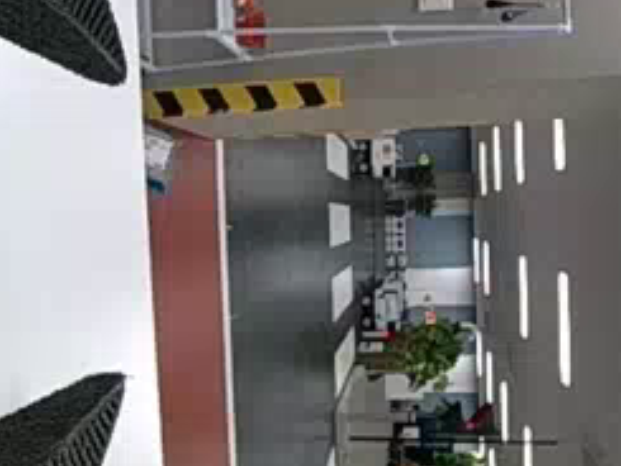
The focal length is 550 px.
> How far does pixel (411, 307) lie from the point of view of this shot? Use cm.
Approx. 1016.4cm
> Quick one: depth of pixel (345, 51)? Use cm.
Approx. 203.6cm
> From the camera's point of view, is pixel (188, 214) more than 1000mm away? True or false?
True
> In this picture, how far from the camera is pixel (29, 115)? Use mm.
Approx. 399mm
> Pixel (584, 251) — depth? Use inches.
Approx. 207.5in
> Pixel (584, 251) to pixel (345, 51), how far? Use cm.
Approx. 423.0cm
